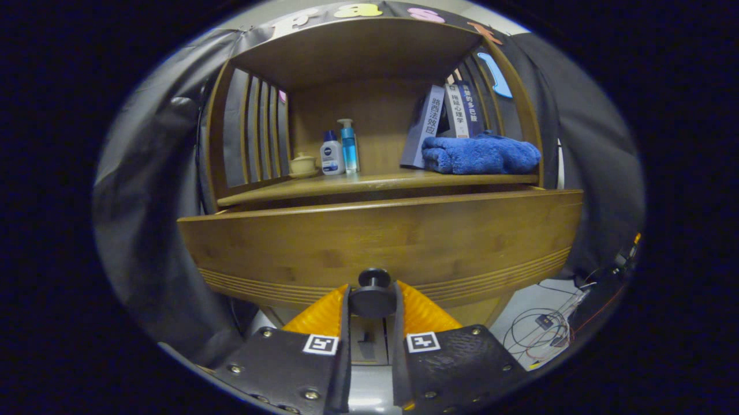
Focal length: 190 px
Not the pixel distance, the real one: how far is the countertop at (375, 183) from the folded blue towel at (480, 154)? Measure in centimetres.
15.1
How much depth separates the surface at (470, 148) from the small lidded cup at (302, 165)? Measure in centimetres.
25.8
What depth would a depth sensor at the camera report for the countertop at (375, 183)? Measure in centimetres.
21.6
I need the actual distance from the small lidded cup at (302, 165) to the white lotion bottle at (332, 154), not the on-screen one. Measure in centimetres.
8.8
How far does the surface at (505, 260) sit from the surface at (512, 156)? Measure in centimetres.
17.0
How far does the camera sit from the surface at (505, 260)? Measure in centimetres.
15.2
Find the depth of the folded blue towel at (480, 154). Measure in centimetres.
21.5
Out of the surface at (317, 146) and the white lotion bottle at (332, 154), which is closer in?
white lotion bottle at (332, 154)
